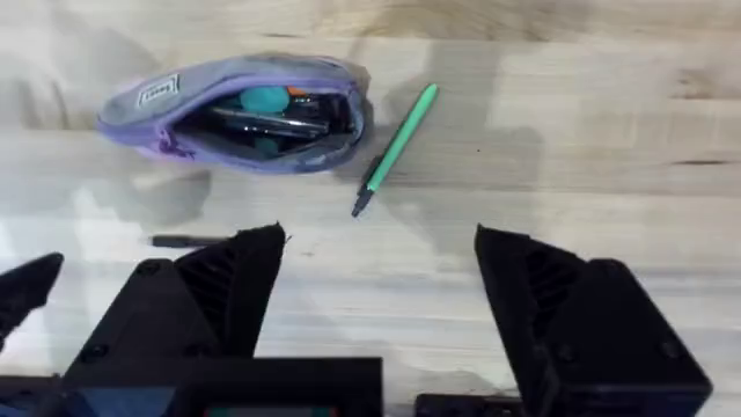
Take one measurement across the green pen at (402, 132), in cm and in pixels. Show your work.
Physical size ≈ 13.8 cm
Opposite edges: (353, 207), (435, 85)
Apparent size = √((435 − 353)² + (207 − 85)²) = 147 px
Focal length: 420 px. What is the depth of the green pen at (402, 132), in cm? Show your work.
Depth = focal length × physical size / apparent size = 420 × 13.8 / 147 = 39.4 cm
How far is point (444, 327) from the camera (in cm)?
46.0
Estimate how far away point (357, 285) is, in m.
0.45
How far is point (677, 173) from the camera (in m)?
0.40
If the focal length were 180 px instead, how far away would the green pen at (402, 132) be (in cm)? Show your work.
Depth = focal length × physical size / apparent size = 180 × 13.8 / 147 = 16.9 cm
